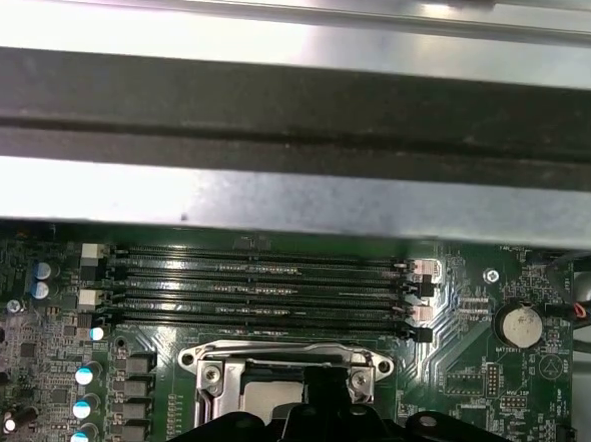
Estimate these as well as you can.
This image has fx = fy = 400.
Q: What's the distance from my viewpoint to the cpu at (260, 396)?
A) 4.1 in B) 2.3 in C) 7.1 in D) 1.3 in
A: C) 7.1 in
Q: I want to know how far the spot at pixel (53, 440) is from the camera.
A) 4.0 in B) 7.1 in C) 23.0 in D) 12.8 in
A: B) 7.1 in
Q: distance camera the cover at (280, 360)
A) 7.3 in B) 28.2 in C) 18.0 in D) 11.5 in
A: A) 7.3 in
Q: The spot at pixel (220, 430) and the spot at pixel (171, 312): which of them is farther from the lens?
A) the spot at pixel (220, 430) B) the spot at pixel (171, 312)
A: B) the spot at pixel (171, 312)
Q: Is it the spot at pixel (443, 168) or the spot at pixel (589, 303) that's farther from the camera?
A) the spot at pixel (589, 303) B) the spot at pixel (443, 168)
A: A) the spot at pixel (589, 303)
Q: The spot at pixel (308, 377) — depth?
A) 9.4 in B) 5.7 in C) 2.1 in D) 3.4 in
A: B) 5.7 in
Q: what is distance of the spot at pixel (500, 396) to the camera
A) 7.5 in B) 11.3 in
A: A) 7.5 in
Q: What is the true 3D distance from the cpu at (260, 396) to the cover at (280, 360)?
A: 0.7 in
